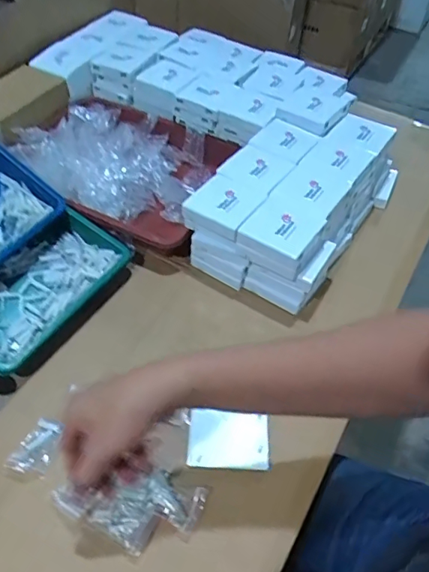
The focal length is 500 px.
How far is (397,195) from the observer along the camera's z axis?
1046mm

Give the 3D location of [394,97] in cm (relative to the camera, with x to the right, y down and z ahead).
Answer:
(91.2, -95.9, 253.3)

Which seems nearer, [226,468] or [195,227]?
[226,468]

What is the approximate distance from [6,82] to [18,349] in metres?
0.458

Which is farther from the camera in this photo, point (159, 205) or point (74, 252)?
point (159, 205)

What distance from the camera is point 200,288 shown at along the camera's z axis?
689 millimetres

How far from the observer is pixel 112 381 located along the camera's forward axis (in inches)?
16.38

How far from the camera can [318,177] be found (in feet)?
2.207

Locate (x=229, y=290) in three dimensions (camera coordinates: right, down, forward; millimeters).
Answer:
(20, 6, 686)

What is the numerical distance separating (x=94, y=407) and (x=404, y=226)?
93.9cm

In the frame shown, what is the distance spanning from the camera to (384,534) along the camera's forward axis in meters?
0.451

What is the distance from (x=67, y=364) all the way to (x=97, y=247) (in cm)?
21.4

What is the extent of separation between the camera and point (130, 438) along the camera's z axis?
403mm

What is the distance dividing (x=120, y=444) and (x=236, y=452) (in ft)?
0.565

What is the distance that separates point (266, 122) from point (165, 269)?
0.270 m

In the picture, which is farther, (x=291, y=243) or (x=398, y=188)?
(x=398, y=188)

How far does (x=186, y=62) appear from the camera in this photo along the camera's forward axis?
0.848 m

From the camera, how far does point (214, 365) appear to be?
0.405 meters

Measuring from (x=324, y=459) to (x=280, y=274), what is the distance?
225 millimetres

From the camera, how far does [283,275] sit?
621mm

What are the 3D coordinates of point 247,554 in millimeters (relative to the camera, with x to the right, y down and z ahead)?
(32, 258, 477)

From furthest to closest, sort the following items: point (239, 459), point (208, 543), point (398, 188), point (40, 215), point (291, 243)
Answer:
point (398, 188) > point (40, 215) > point (291, 243) > point (239, 459) > point (208, 543)

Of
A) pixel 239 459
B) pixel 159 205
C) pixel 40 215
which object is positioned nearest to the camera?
pixel 239 459
